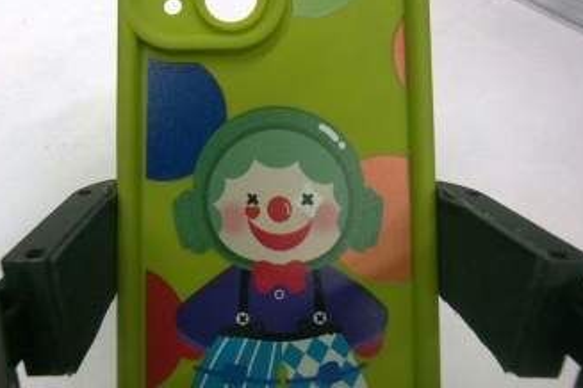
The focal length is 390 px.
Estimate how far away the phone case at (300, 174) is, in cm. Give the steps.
Physical size ≈ 6.8 cm
Opposite edges: (118, 174), (432, 174)
Apparent size = 432 − 118 = 314 px
Distance from the camera = focal length × physical size / apparent size = 390 × 6.8 / 314 = 8.4 cm
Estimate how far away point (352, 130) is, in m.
0.084
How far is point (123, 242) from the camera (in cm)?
8.3
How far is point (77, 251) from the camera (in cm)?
6.7
